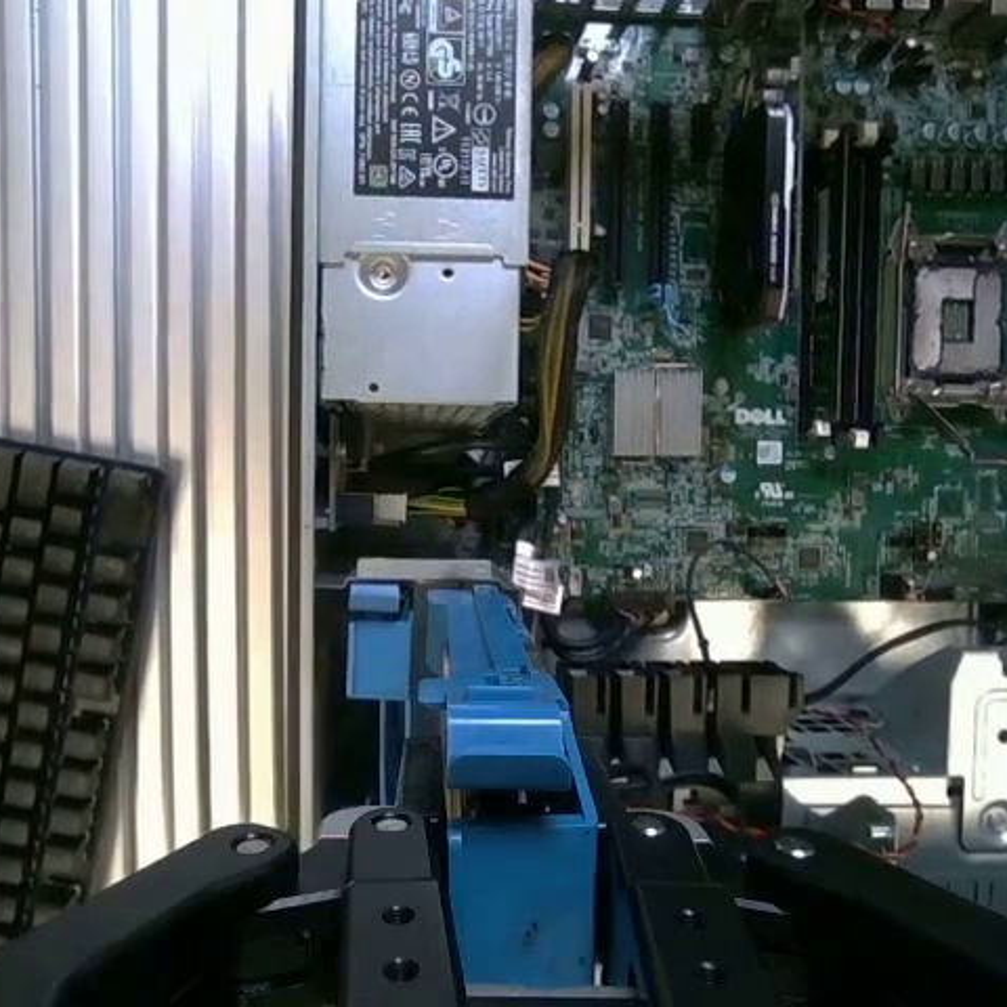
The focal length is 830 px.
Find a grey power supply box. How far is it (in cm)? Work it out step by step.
Pixel: (426, 78)
Edge pixels: (319, 211), (527, 214)
Span in the image = sqrt((527 - 319)^2 + (214 - 211)^2) = 208 px
True span: about 6.5 cm
Distance from the camera = focal length * true span / span in the image = 830 * 6.5 / 208 = 25.9 cm
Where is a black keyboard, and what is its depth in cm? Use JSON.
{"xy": [11, 592], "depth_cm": 39.5}
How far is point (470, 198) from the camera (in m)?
0.26
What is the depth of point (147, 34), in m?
0.42
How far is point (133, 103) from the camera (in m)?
0.42
